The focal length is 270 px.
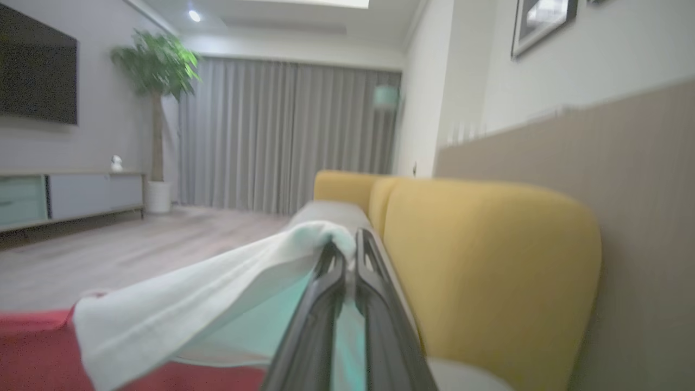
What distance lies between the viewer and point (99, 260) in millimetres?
1600

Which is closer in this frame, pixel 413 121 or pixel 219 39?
pixel 413 121

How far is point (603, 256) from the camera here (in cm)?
55.2

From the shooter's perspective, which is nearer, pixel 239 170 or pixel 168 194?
pixel 168 194

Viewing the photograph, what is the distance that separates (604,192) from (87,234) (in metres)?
3.04

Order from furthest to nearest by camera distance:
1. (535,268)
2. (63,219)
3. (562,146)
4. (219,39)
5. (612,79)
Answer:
(219,39) > (63,219) > (612,79) > (562,146) > (535,268)

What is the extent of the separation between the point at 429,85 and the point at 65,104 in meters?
2.94

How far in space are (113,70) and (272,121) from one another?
1701mm

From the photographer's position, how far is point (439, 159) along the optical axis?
1715 millimetres

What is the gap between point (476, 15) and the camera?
1.66 metres

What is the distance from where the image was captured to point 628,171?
0.52 meters

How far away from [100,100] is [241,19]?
1.80 m

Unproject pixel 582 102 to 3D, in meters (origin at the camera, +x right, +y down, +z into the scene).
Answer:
(0.859, -0.419, 0.947)

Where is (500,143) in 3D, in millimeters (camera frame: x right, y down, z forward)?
(588, -287, 1027)

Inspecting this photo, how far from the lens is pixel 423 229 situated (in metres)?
0.80

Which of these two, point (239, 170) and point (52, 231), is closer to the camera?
point (52, 231)

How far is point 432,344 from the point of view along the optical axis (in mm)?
618

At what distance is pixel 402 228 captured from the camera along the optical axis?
3.612 ft

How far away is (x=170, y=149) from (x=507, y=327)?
4181 millimetres

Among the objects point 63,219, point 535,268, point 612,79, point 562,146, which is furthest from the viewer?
point 63,219

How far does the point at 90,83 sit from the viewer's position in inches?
91.33

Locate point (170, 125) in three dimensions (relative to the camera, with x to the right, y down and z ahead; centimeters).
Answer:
(-238.7, -124.5, 356.4)

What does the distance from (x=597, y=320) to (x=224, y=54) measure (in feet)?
14.24
